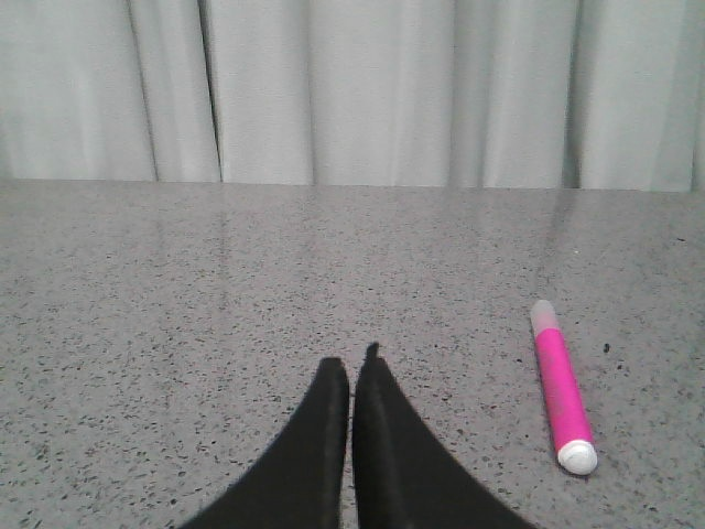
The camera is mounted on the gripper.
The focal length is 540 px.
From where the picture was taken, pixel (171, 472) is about 22 centimetres away.
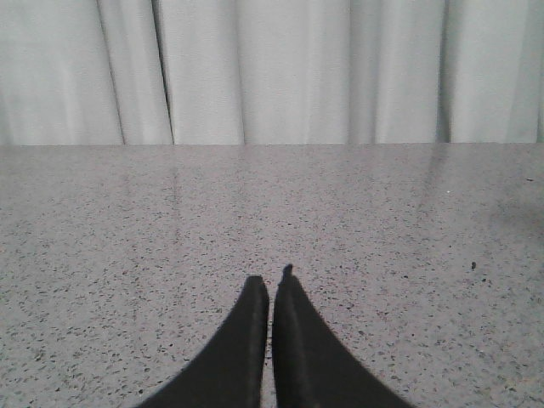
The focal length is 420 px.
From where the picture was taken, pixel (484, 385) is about 21 centimetres away.
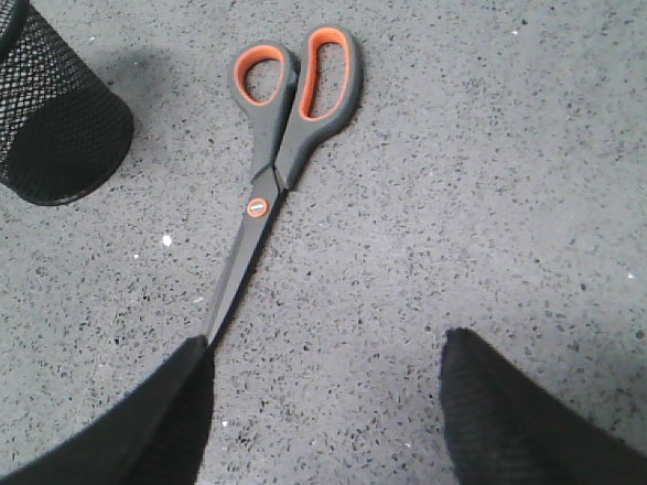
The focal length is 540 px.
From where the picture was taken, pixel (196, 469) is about 10 centimetres away.
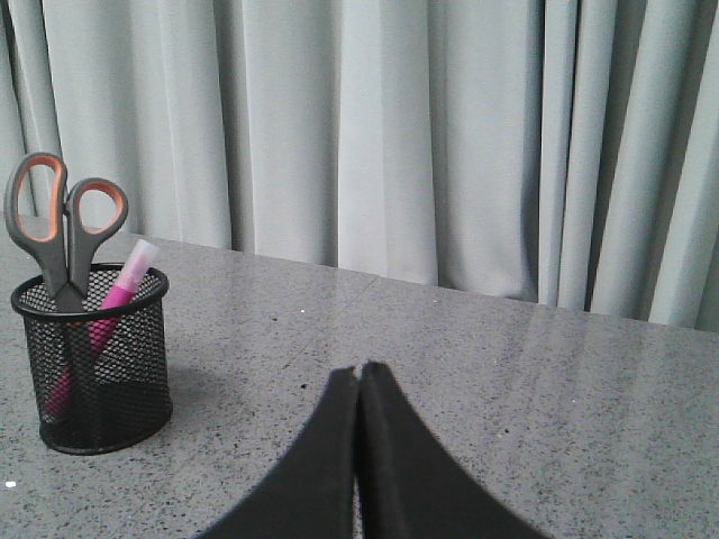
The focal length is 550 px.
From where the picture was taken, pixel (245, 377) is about 43 centimetres away.
